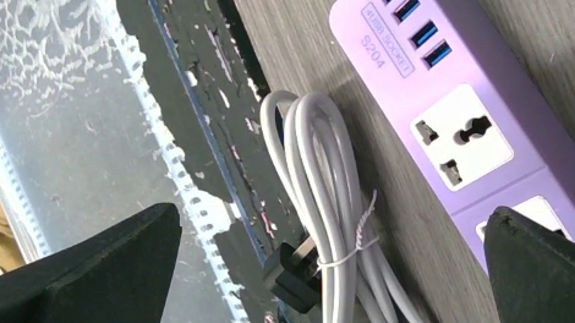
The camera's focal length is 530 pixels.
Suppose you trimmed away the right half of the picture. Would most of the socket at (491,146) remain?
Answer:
No
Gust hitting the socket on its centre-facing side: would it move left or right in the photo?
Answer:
Right
